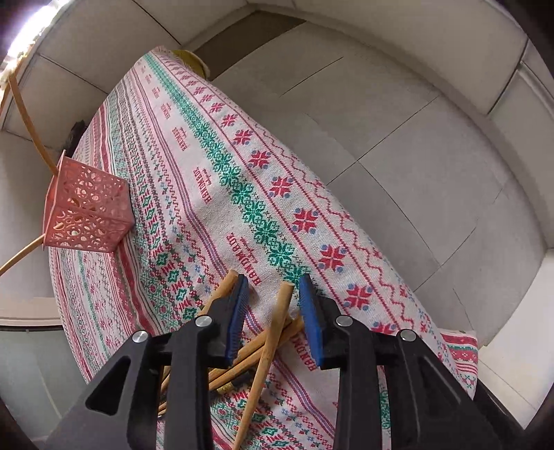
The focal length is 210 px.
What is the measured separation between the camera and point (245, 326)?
5.25 inches

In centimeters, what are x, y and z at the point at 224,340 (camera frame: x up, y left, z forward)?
(-4.2, 1.8, 7.1)

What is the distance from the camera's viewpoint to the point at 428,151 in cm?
36.9

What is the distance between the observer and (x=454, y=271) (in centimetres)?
32.2

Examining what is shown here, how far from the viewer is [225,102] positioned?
17.8 cm

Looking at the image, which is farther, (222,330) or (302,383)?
(302,383)

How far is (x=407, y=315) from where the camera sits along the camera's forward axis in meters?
0.10

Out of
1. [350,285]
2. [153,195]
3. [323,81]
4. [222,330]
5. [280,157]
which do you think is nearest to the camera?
[222,330]

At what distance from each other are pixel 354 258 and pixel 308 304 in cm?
4.3

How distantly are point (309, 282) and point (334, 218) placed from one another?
42 mm

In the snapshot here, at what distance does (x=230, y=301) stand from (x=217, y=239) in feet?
0.21

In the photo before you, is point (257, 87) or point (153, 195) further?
point (257, 87)

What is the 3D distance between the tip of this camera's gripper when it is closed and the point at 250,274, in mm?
20

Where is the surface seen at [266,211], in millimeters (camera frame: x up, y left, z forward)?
(11, 5, 139)

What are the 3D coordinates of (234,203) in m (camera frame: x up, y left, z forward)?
(0.018, 0.028, 0.150)

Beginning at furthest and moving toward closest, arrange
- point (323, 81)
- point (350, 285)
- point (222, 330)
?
point (323, 81) → point (350, 285) → point (222, 330)

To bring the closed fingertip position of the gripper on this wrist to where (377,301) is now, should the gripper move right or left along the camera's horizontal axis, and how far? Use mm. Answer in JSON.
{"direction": "right", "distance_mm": 59}

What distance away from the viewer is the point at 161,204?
0.585ft

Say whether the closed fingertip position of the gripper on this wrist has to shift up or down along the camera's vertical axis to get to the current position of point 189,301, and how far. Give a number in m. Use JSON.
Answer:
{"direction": "down", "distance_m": 0.021}

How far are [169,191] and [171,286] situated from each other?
85mm

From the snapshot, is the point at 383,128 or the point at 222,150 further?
the point at 383,128

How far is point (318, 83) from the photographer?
483 millimetres

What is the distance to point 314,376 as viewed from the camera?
0.11m

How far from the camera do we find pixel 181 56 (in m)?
0.37

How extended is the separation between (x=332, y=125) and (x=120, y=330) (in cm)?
56.1

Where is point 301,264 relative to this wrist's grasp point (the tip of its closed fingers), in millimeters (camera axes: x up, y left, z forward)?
(15, -15, -2)

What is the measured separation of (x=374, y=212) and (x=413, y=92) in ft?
1.22
